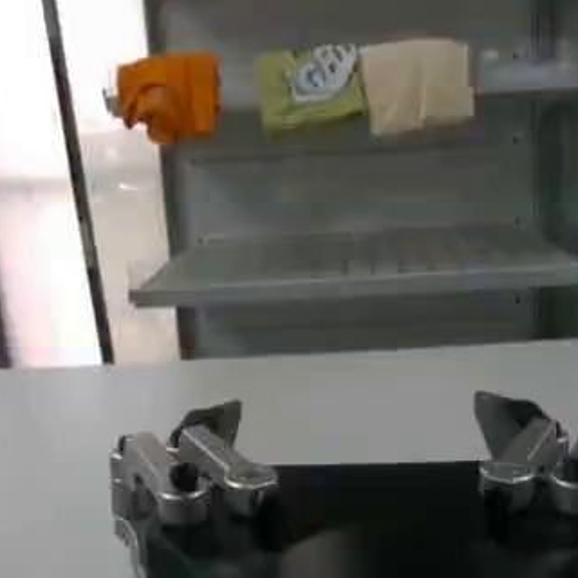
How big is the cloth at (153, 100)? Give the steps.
Physical size ≈ 18.8 cm
Edges: (117, 103), (216, 95)
Size in pixels = √((216 − 117)² + (103 − 95)²) = 99 px
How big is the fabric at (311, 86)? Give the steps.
Physical size ≈ 18.1 cm
Edges: (259, 95), (359, 78)
Size in pixels = √((359 − 259)² + (95 − 78)²) = 101 px
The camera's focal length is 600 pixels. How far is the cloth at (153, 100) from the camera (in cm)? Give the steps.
Depth = focal length × physical size ÷ size in pixels = 600 × 18.8 ÷ 99 = 113.9 cm
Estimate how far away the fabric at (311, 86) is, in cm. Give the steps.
Depth = focal length × physical size ÷ size in pixels = 600 × 18.1 ÷ 101 = 107.5 cm
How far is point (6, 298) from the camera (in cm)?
185.4
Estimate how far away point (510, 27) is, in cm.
140.6
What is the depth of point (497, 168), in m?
1.461
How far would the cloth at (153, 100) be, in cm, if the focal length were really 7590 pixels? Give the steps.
Depth = focal length × physical size ÷ size in pixels = 7590 × 18.8 ÷ 99 = 1441.3 cm
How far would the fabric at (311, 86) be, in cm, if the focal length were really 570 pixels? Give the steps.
Depth = focal length × physical size ÷ size in pixels = 570 × 18.1 ÷ 101 = 102.1 cm
